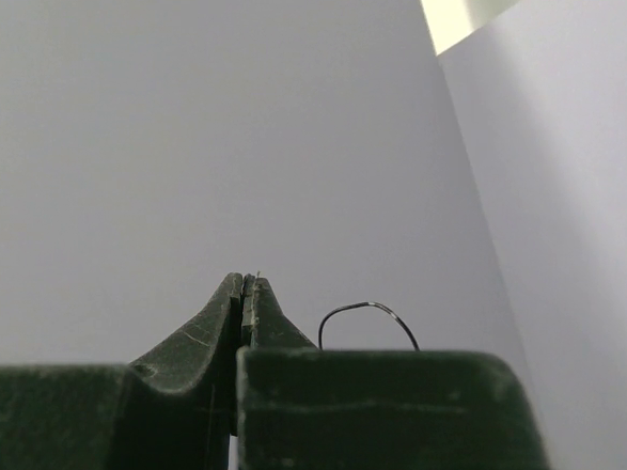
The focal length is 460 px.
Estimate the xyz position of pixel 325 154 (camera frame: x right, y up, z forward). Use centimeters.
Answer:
(1.6, 12.2, 70.2)

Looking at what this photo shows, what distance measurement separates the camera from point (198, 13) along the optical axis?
0.66 m

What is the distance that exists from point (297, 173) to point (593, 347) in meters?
0.44

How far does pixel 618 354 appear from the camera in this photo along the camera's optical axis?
1.766ft

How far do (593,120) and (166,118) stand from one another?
531 mm

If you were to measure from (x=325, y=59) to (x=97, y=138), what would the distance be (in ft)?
1.17

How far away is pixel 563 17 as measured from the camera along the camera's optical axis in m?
0.51

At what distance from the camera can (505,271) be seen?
751mm

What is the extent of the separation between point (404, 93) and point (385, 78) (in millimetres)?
37

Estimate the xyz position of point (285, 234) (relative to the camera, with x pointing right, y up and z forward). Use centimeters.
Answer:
(-4.4, 0.1, 70.6)

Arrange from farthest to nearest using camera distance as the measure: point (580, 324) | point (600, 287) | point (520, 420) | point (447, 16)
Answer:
point (447, 16)
point (580, 324)
point (600, 287)
point (520, 420)

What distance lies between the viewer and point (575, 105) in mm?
524

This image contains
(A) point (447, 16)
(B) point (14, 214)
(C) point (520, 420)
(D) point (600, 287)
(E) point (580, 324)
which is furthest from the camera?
(A) point (447, 16)

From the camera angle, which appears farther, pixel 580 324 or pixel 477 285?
pixel 477 285

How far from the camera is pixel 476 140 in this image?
2.412 ft

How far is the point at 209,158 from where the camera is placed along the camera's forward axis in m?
0.68

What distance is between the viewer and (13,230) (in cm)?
64.7

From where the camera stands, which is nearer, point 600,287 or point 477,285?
point 600,287

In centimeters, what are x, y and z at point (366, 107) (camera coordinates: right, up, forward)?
(7.8, 19.2, 70.5)

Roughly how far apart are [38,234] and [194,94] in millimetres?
313

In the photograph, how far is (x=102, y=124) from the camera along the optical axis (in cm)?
64.9

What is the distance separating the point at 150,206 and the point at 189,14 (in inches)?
11.32

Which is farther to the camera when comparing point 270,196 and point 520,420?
point 270,196
